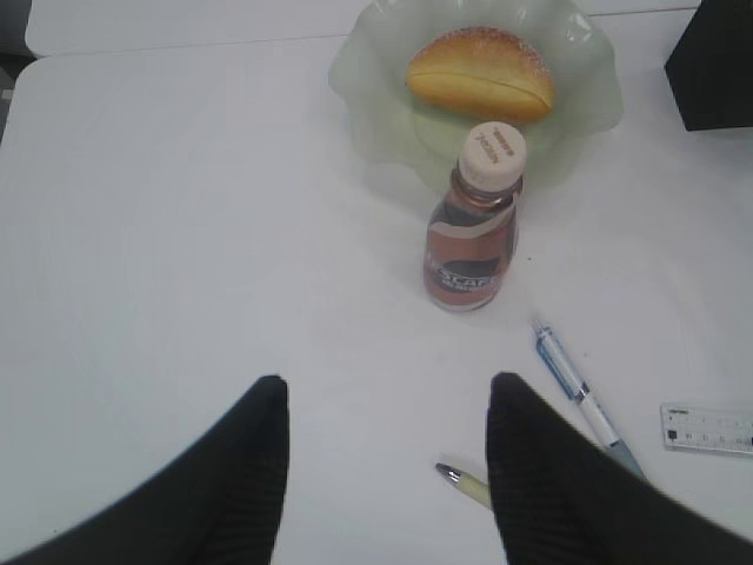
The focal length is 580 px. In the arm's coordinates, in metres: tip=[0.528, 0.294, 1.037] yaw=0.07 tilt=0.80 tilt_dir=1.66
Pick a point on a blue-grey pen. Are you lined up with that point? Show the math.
Blue-grey pen: pixel (550, 350)
Spot straight below the gripper: (385, 494)
Offset right in the picture ≈ 0.111 m
Offset up in the picture ≈ 0.092 m
Picture right, in the arm's axes = (cos(yaw), sin(yaw)) = (cos(0.07), sin(0.07)) = (0.998, 0.070)
Picture up, in the arm's axes = (-sin(yaw), cos(yaw)) = (-0.070, 0.998)
Move = offset right × picture right + offset up × picture up = 0.111 × (0.998, 0.070) + 0.092 × (-0.070, 0.998) = (0.104, 0.100) m
Goal = tip + move = (0.528, 0.294) + (0.104, 0.100) = (0.632, 0.394) m
Distance to move = √(0.104² + 0.100²) = 0.144 m
Lined up (within 0.02 m)? 0.144 ≥ 0.02, so no
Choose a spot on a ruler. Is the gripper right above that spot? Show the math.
Ruler: pixel (691, 429)
Spot straight below the gripper: (385, 494)
Offset right in the picture ≈ 0.199 m
Offset up in the picture ≈ 0.043 m
Picture right, in the arm's axes = (cos(yaw), sin(yaw)) = (cos(0.07), sin(0.07)) = (0.998, 0.070)
Picture up, in the arm's axes = (-sin(yaw), cos(yaw)) = (-0.070, 0.998)
Move = offset right × picture right + offset up × picture up = 0.199 × (0.998, 0.070) + 0.043 × (-0.070, 0.998) = (0.196, 0.057) m
Goal = tip + move = (0.528, 0.294) + (0.196, 0.057) = (0.724, 0.351) m
Distance to move = √(0.196² + 0.057²) = 0.204 m
Lined up (within 0.02 m)? 0.204 ≥ 0.02, so no
